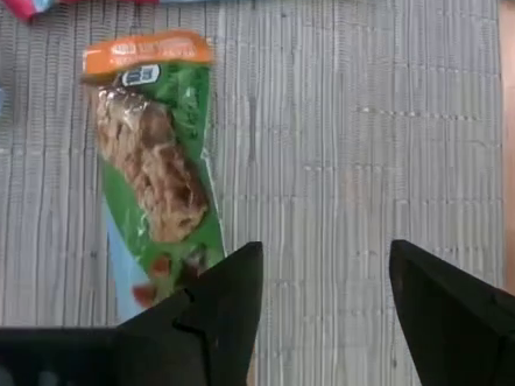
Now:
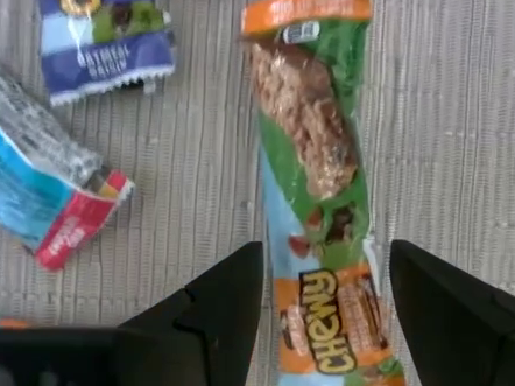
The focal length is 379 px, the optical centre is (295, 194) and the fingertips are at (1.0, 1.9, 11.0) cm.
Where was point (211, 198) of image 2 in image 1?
[56, 251]
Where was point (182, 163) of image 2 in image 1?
[19, 213]
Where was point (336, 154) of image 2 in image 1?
[182, 197]
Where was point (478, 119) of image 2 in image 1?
[334, 153]
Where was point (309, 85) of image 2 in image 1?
[147, 130]
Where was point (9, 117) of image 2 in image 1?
out of view
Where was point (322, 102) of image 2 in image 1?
[161, 146]
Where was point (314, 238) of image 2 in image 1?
[161, 285]
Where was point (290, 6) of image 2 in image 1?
[131, 49]
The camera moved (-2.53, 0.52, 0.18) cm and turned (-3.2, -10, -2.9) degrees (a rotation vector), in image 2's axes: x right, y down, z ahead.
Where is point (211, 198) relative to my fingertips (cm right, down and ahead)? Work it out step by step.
Same point in image 1: (56, 251)
Lens distortion: small
Corrected for the turn = (56, 251) rotated by (3.2, 10, 2.9) degrees = (139, 216)
Disparity in x = 139 - 211 = -72 px
Pixels from centre = 139 - 295 = -156 px
Depth = (focal length * move right - pixels from centre * move ahead) / disparity = (379 * (-2.53) - (-156) * 0.18) / (-72) = (-958.87 - (-28.08)) / (-72) = -930.79 / (-72) = 12.9 cm
Right of the camera = (x - centre x) * depth / focal length = (211 - 295) * 12.9 / 379 = -2.9 cm
Down from the camera = (y - centre y) * depth / focal length = (198 - 194) * 12.9 / 379 = 0.1 cm
Offset = (right, down, depth) - fingertips = (-2.9, 0.1, 12.9) - (1.0, 1.9, 11.0) = (-3.9, -1.8, 1.9) cm
Between the fingers? no
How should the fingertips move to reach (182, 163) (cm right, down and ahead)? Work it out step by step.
Same point in image 1: (19, 213)
Lens distortion: small
Corrected for the turn = (19, 213) rotated by (3.2, 10, 2.9) degrees = (110, 180)
Disparity in x = 110 - 182 = -72 px
Pixels from centre = 110 - 295 = -185 px
Depth = (focal length * move right - pixels from centre * move ahead) / disparity = (379 * (-2.53) - (-185) * 0.18) / (-72) = (-958.87 - (-33.3)) / (-72) = -925.57 / (-72) = 12.9 cm
Right of the camera = (x - centre x) * depth / focal length = (182 - 295) * 12.9 / 379 = -3.8 cm
Down from the camera = (y - centre y) * depth / focal length = (163 - 194) * 12.9 / 379 = -1.1 cm
Offset = (right, down, depth) - fingertips = (-3.8, -1.1, 12.9) - (1.0, 1.9, 11.0) = (-4.8, -3.0, 1.9) cm
Between the fingers? no
